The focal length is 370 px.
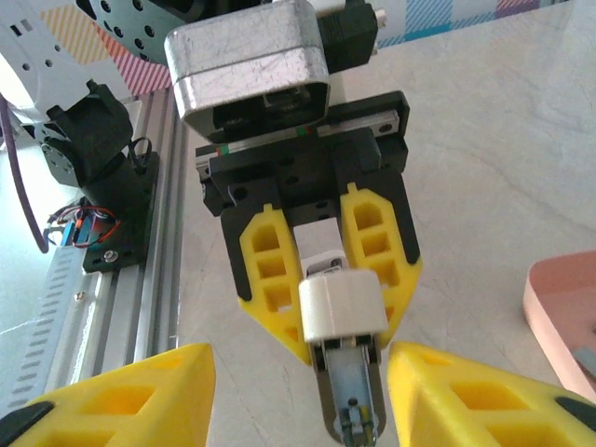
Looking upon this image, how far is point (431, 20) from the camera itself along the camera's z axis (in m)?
0.671

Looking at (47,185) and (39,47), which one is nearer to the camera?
(39,47)

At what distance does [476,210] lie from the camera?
14.10 inches

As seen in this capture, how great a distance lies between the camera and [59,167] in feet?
1.207

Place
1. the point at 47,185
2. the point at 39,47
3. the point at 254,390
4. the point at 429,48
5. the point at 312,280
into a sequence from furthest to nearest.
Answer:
the point at 429,48, the point at 47,185, the point at 39,47, the point at 254,390, the point at 312,280

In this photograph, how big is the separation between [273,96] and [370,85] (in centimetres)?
49.9

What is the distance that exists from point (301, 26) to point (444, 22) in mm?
728

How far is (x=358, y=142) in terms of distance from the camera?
15.0cm

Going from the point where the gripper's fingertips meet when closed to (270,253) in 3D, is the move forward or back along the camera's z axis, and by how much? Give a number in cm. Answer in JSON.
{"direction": "forward", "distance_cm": 5.4}

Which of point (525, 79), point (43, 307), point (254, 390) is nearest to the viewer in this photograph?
point (254, 390)

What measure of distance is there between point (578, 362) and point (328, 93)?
0.270m

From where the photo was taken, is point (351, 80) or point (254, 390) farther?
point (351, 80)

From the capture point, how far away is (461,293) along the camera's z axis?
0.998 feet

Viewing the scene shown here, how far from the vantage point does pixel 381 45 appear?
2.259ft

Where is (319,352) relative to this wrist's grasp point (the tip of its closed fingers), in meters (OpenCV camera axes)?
(0.009, 0.014, 0.049)

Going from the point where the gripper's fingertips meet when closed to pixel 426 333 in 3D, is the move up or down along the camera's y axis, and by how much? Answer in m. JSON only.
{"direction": "down", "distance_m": 0.051}

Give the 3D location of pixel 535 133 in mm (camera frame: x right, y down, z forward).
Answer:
(278, -105, 416)

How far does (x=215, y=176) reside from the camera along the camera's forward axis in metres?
0.153

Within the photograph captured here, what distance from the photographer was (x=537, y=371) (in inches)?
10.04

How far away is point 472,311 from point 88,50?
684mm

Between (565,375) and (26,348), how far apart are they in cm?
44.6

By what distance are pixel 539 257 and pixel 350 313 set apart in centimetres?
29.9

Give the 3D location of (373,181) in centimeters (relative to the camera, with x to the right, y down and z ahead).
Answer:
(3.2, -1.7, 14.5)

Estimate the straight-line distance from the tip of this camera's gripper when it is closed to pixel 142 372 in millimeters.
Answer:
38

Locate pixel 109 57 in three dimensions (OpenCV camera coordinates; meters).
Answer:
(-0.316, -0.287, 0.622)

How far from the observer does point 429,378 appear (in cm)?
7.0

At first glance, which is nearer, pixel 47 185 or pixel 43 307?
pixel 43 307
